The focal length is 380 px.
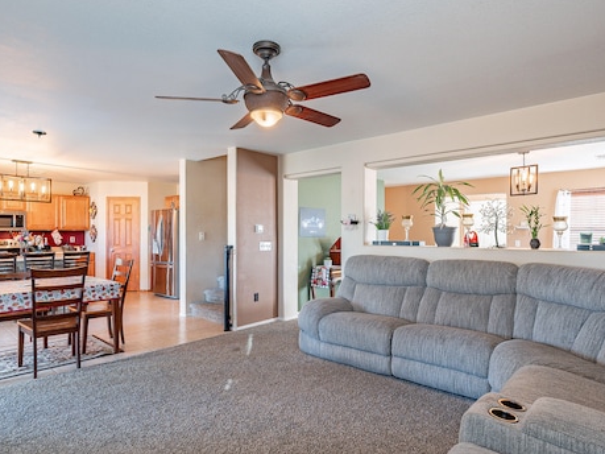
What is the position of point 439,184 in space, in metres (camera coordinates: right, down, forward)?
(1.49, -0.47, 4.19)

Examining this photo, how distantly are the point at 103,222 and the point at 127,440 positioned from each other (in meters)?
6.85

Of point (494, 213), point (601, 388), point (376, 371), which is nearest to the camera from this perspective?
point (601, 388)

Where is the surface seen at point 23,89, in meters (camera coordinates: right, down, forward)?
(-2.17, -1.07, 2.97)

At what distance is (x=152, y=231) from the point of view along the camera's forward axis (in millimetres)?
7890

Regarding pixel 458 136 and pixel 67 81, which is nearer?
pixel 67 81

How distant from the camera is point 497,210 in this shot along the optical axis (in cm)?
403

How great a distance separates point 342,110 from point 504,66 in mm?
1367

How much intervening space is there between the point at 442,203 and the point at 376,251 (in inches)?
37.5

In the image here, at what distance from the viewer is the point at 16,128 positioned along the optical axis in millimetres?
4049

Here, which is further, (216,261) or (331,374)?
(216,261)

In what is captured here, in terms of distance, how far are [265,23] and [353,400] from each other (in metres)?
2.60

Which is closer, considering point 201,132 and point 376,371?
point 376,371

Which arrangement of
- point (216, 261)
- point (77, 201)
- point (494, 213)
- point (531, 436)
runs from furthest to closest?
1. point (77, 201)
2. point (216, 261)
3. point (494, 213)
4. point (531, 436)

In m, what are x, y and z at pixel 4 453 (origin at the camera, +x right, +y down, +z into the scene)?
(-1.71, 1.30, 2.17)

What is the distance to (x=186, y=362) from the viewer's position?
3720 mm

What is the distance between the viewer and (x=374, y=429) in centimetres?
246

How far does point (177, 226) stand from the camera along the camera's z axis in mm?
7289

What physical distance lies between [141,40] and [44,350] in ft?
11.7

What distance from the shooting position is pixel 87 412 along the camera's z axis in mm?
2664

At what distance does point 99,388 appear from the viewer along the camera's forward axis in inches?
121

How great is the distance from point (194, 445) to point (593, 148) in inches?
231

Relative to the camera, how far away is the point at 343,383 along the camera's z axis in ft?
10.5
